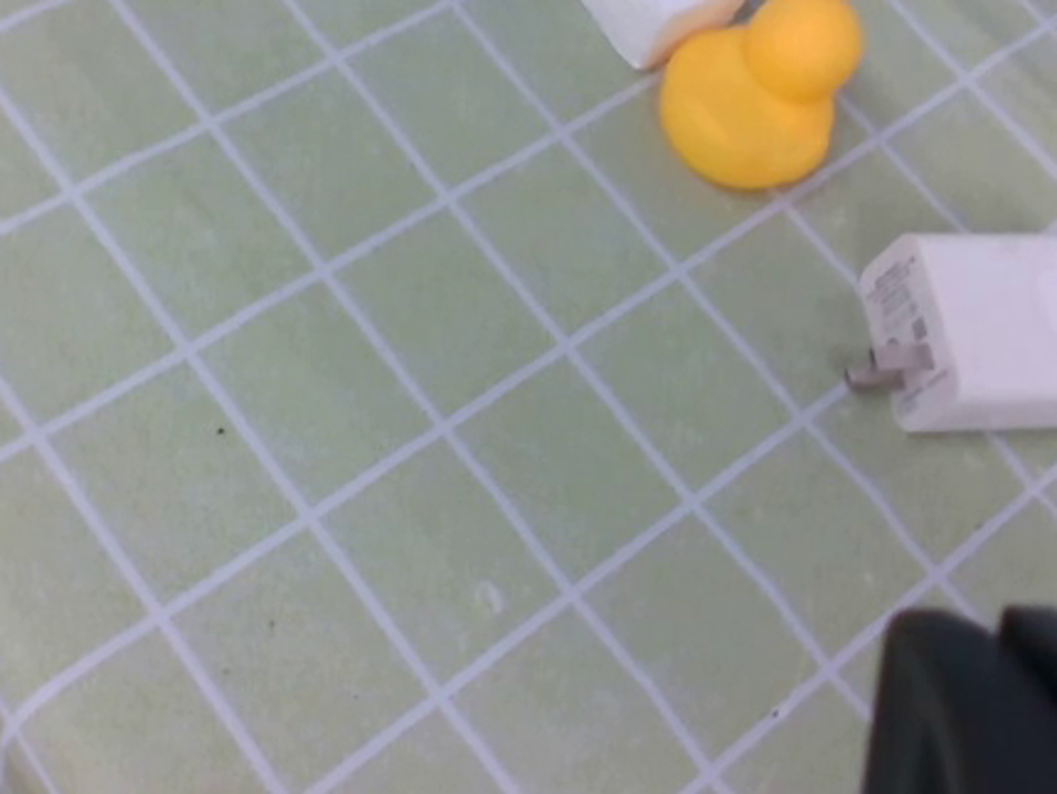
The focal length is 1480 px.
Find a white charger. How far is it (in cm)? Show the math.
Pixel: (1001, 331)
Edge pixels: (996, 235), (996, 430)
Size in the image = 430 - 235 = 195 px
Actual size ~ 5.0 cm
Depth = focal length * actual size / size in the image = 1480 * 5.0 / 195 = 37.9 cm
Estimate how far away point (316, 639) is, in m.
0.330
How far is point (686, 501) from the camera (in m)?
0.366
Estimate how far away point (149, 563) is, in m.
0.329
